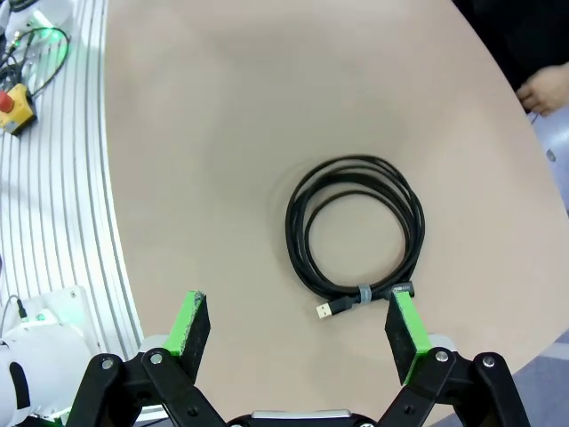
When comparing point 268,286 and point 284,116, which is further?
point 284,116

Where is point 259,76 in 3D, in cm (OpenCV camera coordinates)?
(-3.5, -18.2, 37.4)

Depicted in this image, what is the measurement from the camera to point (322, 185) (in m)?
0.34

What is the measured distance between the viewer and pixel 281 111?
1.195ft

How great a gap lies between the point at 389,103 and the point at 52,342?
1.887 feet

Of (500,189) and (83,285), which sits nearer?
(500,189)

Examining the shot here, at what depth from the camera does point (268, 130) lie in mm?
358

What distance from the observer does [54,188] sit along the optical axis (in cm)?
47.9

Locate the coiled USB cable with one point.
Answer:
(356,236)

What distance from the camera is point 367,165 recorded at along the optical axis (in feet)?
1.16

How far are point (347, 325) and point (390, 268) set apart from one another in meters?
0.08

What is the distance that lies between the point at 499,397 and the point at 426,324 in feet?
0.90

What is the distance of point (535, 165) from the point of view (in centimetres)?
37.2

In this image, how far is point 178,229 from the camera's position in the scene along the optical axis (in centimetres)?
33.0

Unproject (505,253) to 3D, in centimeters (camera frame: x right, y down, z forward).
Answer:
(27.6, 4.1, 34.2)

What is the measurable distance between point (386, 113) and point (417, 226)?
0.479 ft

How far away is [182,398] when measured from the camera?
0.08 metres

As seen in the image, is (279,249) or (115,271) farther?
(115,271)
